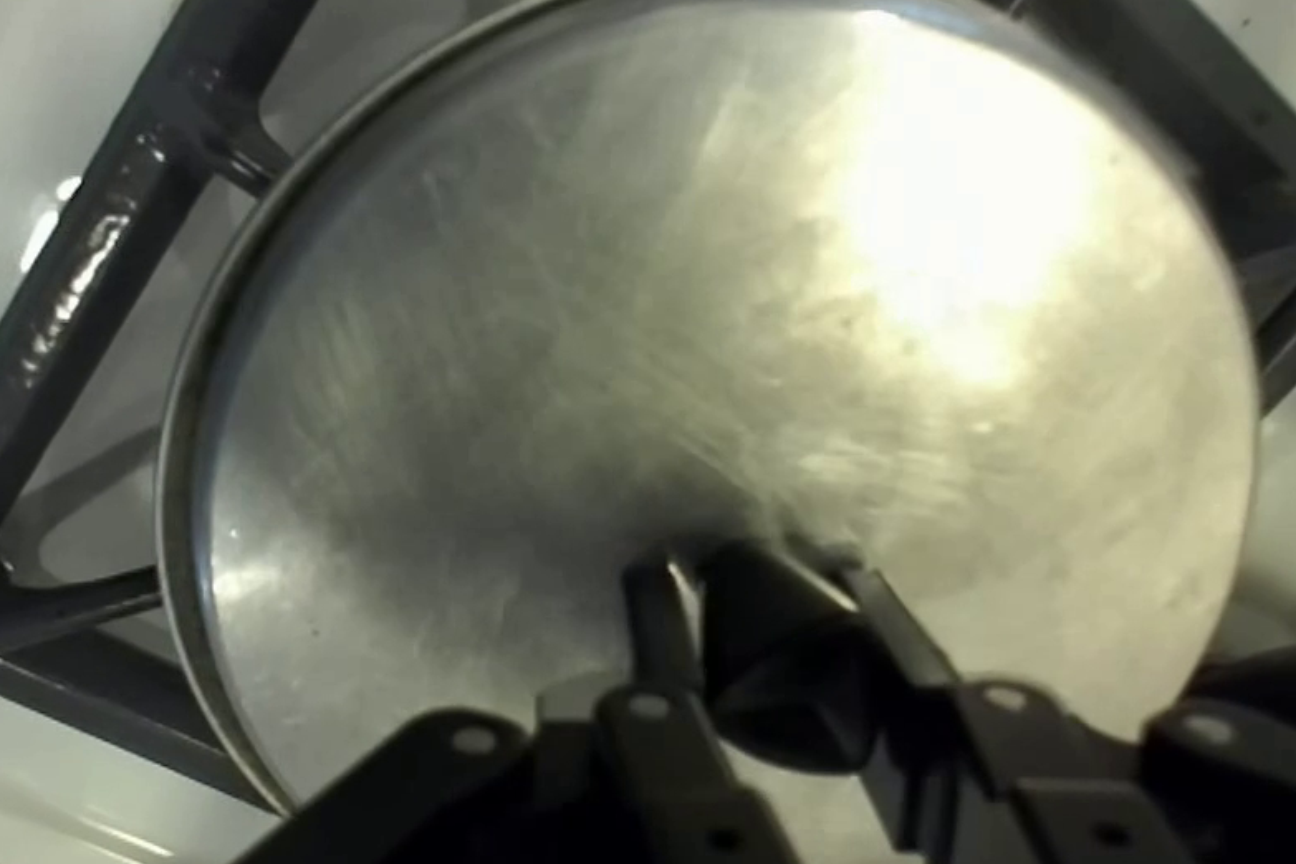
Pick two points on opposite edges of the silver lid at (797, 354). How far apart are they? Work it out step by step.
Real span: about 14.1 cm
Endpoints: (175, 405), (1242, 319)
Apparent span = sqrt((1242 - 175)^2 + (405 - 319)^2) = 1070 px
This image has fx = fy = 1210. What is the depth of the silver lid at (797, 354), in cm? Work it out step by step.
Distance = focal length * real span / apparent span = 1210 * 14.1 / 1070 = 15.9 cm
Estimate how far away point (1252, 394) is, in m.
0.166
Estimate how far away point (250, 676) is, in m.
0.168
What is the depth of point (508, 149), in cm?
14.4
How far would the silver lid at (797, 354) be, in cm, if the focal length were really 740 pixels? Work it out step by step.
Distance = focal length * real span / apparent span = 740 * 14.1 / 1070 = 9.8 cm
